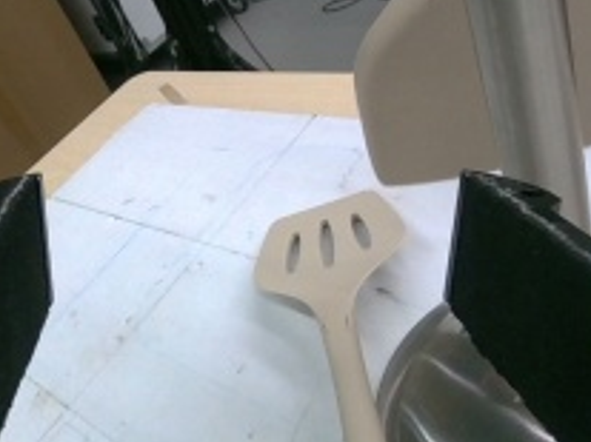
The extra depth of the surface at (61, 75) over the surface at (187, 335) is 63.4 inches.
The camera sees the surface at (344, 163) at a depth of 15.7 inches.
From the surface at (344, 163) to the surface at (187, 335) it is 5.8 inches.
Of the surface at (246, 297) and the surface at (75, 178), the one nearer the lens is the surface at (246, 297).
